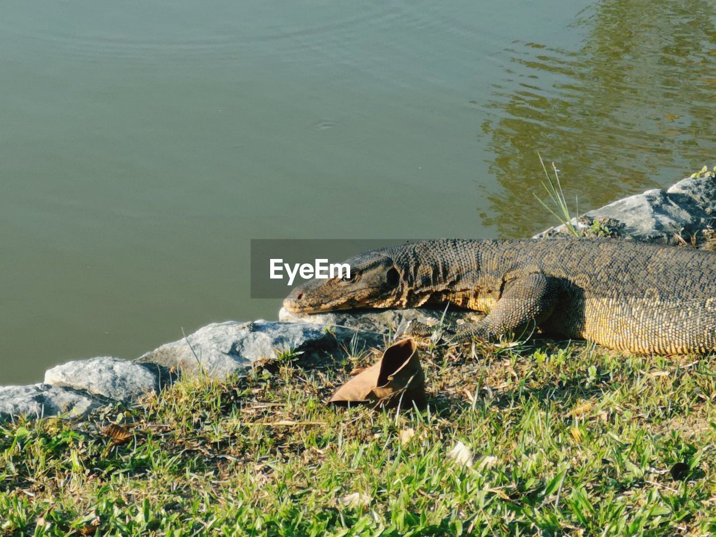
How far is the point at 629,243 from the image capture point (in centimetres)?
536

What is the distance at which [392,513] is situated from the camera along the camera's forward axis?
10.3ft

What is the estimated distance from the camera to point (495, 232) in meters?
8.36

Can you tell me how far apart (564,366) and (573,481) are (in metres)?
1.29

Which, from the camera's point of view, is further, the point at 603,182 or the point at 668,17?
the point at 668,17

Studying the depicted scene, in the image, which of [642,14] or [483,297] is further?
[642,14]

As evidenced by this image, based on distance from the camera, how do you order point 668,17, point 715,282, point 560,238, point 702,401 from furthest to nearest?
point 668,17
point 560,238
point 715,282
point 702,401

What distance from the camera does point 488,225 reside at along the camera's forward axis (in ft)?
27.8

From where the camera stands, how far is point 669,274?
5.04 metres

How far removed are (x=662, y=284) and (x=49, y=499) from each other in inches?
137

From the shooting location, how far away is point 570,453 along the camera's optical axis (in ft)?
11.7

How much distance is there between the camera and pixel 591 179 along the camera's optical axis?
30.7ft

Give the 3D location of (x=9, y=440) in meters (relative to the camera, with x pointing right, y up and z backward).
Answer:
(-1.54, -0.76, -3.83)

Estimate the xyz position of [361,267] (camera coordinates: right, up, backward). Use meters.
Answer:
(0.02, 0.01, -5.51)

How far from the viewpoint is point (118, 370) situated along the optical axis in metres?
4.42

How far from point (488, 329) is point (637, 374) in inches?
33.9

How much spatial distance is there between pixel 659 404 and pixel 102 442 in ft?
8.41

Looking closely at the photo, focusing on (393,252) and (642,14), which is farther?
(642,14)

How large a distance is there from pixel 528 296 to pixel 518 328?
20 cm

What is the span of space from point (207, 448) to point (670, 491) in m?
1.94

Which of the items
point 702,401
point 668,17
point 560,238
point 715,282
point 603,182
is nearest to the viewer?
point 702,401

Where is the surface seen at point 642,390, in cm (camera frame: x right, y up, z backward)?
(138, -59, -420)

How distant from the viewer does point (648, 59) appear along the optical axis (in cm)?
1237
